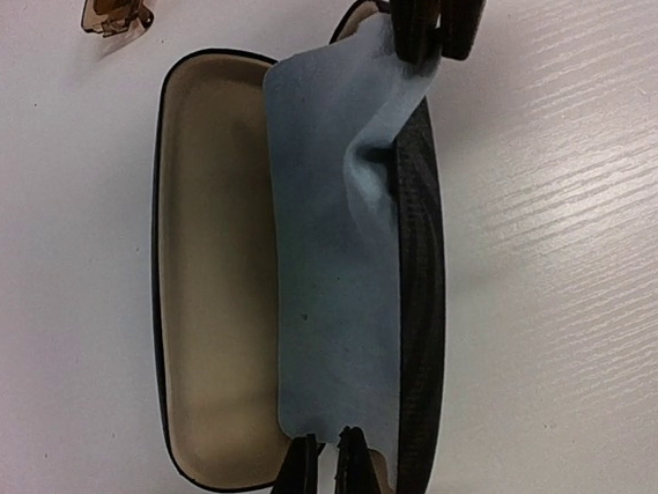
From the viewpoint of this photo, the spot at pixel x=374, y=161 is 0.096 m away.
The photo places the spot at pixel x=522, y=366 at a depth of 0.123 m.
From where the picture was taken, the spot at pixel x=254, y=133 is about 0.133 m away.
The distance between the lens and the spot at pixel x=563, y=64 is 0.125 m.
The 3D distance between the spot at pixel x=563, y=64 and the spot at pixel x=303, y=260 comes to 0.126 m.
